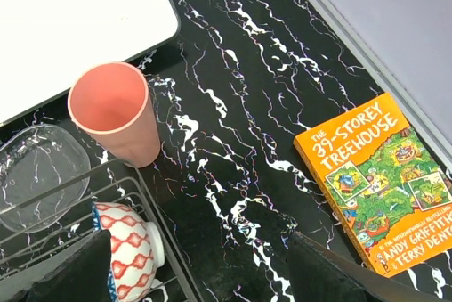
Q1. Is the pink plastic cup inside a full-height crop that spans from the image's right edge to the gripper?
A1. no

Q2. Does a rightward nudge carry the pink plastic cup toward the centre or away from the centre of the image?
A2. toward the centre

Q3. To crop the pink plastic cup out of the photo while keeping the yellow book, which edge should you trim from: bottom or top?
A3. top

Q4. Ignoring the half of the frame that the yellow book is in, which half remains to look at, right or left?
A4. left

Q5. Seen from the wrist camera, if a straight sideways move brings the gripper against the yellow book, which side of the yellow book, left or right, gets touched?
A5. left

